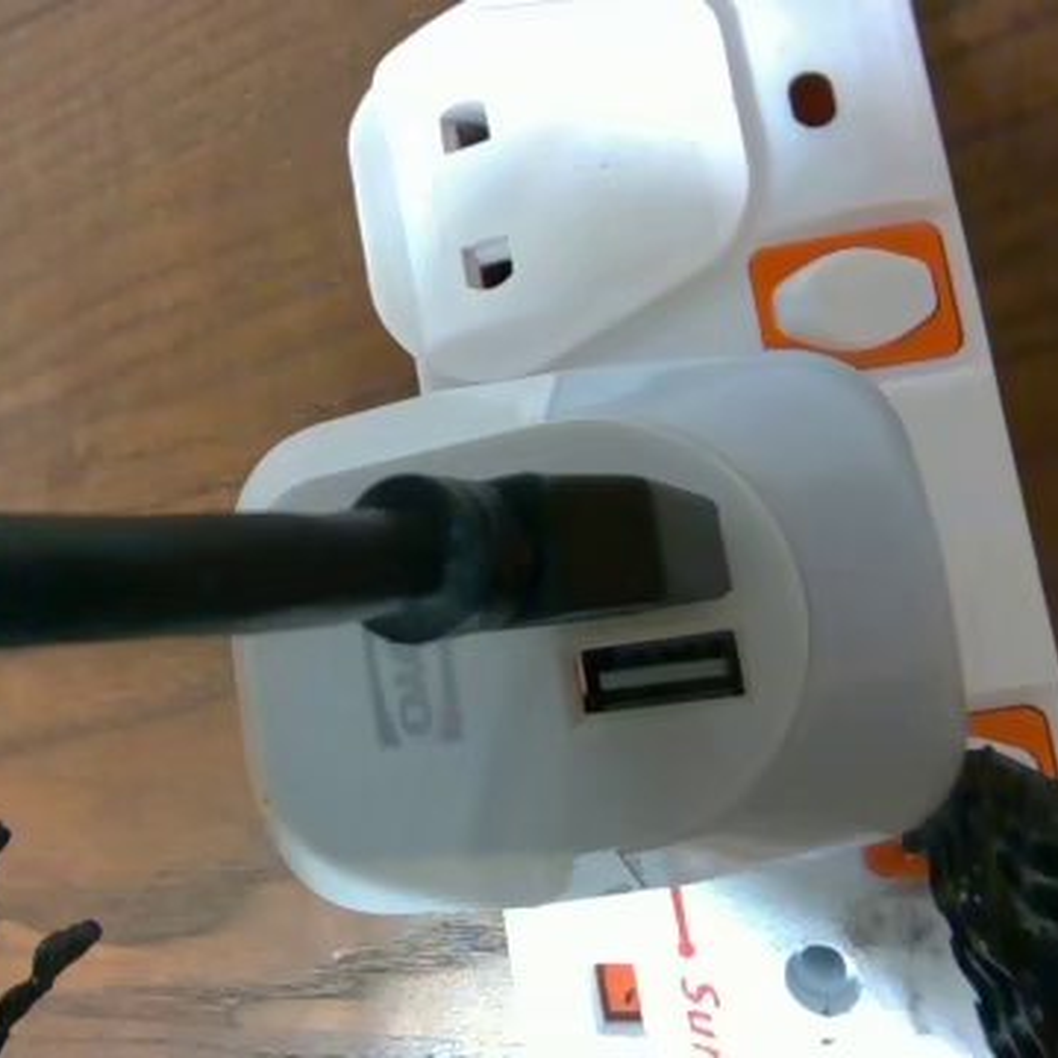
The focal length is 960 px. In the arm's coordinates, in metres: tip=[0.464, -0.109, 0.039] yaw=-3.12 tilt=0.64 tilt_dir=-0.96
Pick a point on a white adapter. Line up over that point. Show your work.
White adapter: at (468, 789)
Spot straight below the gripper: (421, 874)
Gap right in the picture ≈ 0.008 m
Gap up in the picture ≈ 0.011 m
Picture right, in the arm's axes = (cos(yaw), sin(yaw)) = (cos(-3.12), sin(-3.12)) = (-1.000, -0.022)
Picture up, in the arm's axes = (-sin(yaw), cos(yaw)) = (0.022, -1.000)
Move = gap right * picture right + gap up * picture up = 0.008 * (-1.000, -0.022) + 0.011 * (0.022, -1.000) = (-0.008, -0.011) m
Target = tip + move = (0.464, -0.109) + (-0.008, -0.011) = (0.456, -0.120) m
Distance to move = sqrt((-0.008)^2 + (-0.011)^2) = 0.014 m
Lined up before the move (within 0.02 m)? 0.014 < 0.02, so yes
